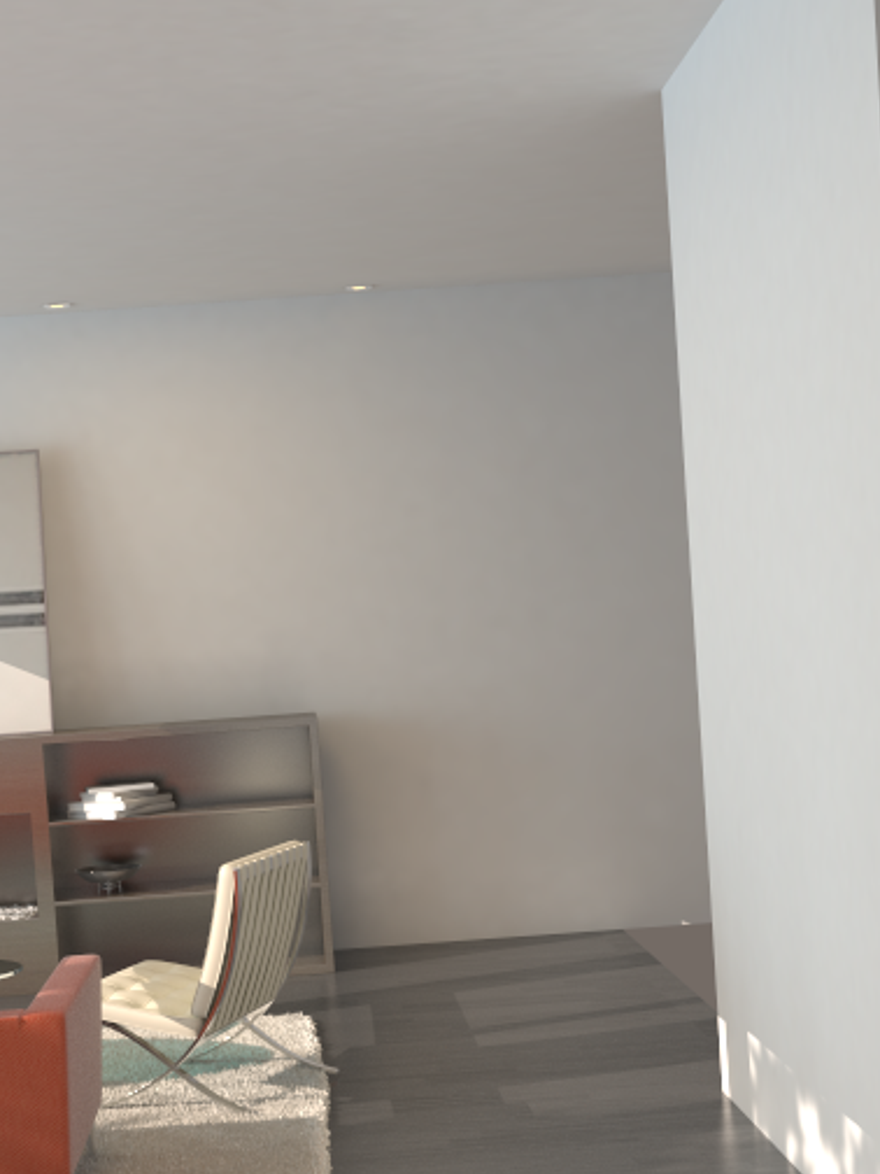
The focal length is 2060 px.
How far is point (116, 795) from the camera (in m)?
9.49
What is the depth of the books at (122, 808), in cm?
950.4
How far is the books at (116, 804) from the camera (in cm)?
950.3
